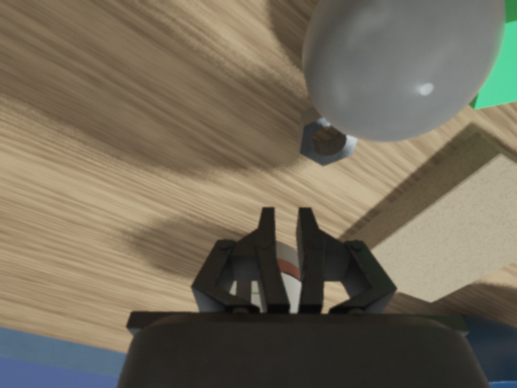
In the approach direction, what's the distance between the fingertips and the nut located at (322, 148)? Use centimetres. It's 3.2cm.
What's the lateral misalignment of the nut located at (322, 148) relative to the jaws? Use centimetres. Something like 1.9cm to the right.
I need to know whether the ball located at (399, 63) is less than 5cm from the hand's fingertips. No.
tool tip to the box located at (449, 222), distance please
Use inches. roughly 3.8in
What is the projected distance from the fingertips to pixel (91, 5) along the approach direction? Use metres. Around 0.040m to go.
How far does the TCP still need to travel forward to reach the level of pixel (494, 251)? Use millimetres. I'd say 17mm.
